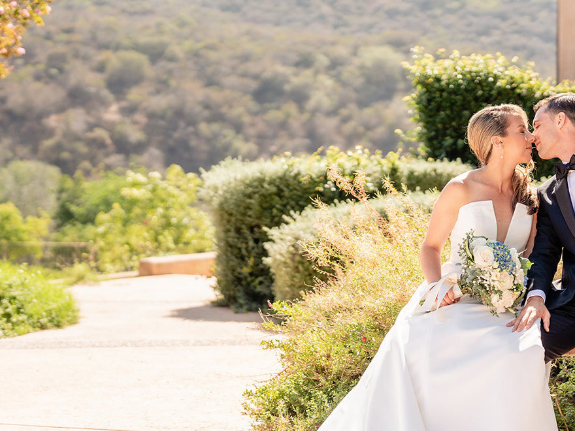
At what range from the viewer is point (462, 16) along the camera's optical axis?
55.5 metres

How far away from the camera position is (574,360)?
183 inches

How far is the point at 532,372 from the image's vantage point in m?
3.50

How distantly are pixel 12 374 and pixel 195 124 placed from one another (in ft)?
123

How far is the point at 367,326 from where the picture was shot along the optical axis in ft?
16.9

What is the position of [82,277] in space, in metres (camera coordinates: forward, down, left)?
(15.22, 1.10, 3.62)

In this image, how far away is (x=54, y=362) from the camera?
7.21m

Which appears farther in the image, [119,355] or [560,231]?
[119,355]

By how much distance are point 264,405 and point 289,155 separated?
21.8 feet

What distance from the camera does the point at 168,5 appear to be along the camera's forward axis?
185ft

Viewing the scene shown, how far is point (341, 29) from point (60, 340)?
5045 cm

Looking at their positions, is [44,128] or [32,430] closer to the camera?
[32,430]

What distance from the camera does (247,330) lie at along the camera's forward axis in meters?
8.88

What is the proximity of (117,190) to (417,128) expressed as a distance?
19000mm

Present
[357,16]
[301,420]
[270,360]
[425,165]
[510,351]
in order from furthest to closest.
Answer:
[357,16]
[425,165]
[270,360]
[301,420]
[510,351]

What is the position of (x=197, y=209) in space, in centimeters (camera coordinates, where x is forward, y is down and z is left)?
(2011, -14, 212)

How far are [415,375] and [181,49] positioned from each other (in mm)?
47125

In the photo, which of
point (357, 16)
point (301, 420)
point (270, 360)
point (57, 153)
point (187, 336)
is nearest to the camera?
point (301, 420)

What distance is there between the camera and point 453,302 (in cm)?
395

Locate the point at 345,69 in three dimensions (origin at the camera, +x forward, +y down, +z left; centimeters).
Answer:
(4781, -831, -335)

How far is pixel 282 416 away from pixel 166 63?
44.5 metres

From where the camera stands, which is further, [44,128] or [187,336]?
[44,128]

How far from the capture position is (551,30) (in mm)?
51623
